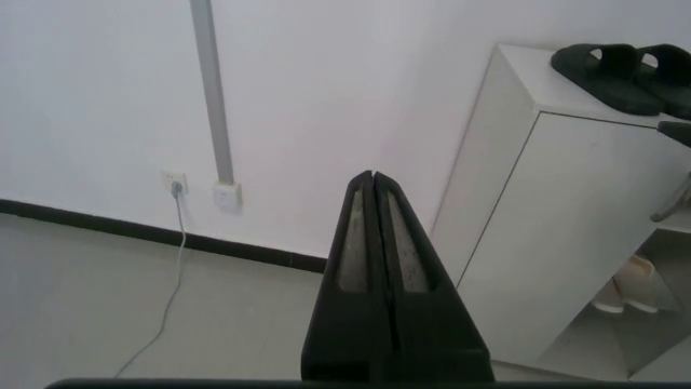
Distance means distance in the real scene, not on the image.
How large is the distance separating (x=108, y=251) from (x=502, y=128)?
1077 mm

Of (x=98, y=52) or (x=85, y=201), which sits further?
(x=85, y=201)

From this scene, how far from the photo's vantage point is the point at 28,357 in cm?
81.8

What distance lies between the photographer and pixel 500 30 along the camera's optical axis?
24.22 inches

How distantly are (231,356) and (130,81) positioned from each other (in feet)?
2.216

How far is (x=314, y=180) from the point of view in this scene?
33.31 inches

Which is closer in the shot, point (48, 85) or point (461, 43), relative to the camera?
point (461, 43)

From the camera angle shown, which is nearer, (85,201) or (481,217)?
(481,217)

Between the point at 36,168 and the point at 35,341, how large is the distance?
45.3 centimetres

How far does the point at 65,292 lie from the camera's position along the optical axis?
0.926 m

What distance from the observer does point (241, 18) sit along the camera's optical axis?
654 millimetres

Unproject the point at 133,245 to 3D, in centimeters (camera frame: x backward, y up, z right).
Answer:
(-102.9, -13.6, -62.0)

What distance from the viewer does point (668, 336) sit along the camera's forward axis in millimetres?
683

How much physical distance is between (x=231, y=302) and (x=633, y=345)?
0.965 m

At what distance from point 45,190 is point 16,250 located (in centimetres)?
18.9

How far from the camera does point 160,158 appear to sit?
86.7 cm

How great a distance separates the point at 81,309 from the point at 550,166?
1100mm

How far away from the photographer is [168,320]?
2.949ft

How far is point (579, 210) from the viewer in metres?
0.494

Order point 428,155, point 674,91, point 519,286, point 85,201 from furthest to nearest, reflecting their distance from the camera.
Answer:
point 85,201 > point 428,155 > point 519,286 > point 674,91

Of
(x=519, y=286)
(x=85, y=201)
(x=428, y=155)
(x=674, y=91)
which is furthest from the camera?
(x=85, y=201)

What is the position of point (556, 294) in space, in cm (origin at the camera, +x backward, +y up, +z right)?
(-61.6, -16.9, 38.1)

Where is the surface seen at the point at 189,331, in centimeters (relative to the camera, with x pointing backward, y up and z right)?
(-88.7, -33.5, -39.1)
